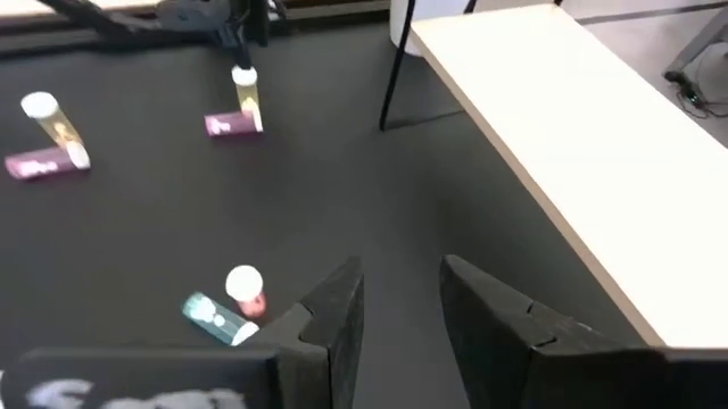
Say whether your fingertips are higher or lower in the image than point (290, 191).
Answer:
The fingertips are lower in the image.
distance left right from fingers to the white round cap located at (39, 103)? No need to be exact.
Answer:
Probably 33 centimetres left.
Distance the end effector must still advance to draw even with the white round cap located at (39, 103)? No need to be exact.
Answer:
28 centimetres in the pointing direction.
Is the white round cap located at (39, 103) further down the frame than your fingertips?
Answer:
No.
